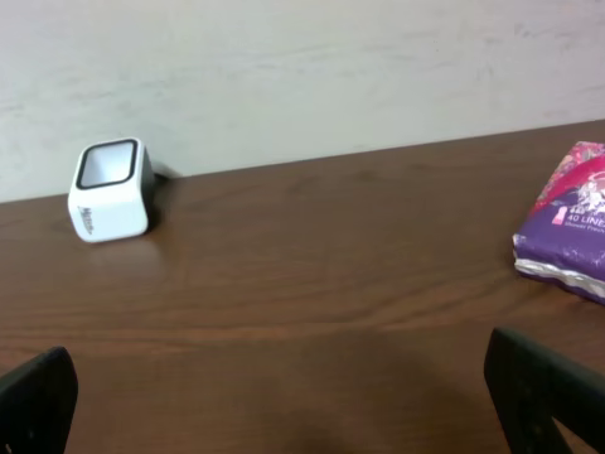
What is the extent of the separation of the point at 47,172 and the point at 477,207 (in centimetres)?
60.7

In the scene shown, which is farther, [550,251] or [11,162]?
[11,162]

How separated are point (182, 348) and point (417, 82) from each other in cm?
46.5

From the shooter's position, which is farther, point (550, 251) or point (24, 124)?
point (24, 124)

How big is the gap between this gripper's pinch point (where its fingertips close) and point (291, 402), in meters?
0.197

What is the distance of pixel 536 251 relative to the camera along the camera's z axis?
325 mm

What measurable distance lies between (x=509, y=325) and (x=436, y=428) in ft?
0.346

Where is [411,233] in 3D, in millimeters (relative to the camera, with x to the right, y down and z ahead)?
(110, 7, 427)

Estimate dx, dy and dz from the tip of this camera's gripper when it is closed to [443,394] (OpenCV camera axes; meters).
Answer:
(0.097, 0.072, 0.174)

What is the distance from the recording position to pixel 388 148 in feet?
2.035

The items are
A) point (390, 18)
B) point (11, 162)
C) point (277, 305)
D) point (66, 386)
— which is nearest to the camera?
point (66, 386)

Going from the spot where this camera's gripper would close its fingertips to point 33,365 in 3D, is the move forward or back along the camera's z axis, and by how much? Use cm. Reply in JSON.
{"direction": "back", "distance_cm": 1.7}

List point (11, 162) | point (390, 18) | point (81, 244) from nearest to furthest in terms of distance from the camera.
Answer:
point (81, 244) → point (390, 18) → point (11, 162)

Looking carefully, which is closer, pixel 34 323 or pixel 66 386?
pixel 66 386

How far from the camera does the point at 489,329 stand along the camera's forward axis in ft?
1.020

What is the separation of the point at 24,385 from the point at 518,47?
65.0cm

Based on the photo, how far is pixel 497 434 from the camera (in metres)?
0.244

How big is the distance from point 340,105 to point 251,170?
160 mm

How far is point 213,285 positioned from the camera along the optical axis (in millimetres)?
387

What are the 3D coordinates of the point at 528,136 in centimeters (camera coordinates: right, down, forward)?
(31.5, -12.6, 59.7)

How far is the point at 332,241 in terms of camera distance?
0.429 metres

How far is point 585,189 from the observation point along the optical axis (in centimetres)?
32.1

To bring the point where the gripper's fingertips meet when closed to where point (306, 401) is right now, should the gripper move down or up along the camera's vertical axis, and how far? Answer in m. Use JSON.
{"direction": "down", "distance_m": 0.082}

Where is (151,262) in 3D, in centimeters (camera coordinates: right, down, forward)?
(-16.4, 3.9, 43.2)

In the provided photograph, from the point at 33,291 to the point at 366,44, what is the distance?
499 millimetres

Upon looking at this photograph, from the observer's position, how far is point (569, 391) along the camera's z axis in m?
0.074

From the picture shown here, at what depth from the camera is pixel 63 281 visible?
0.419m
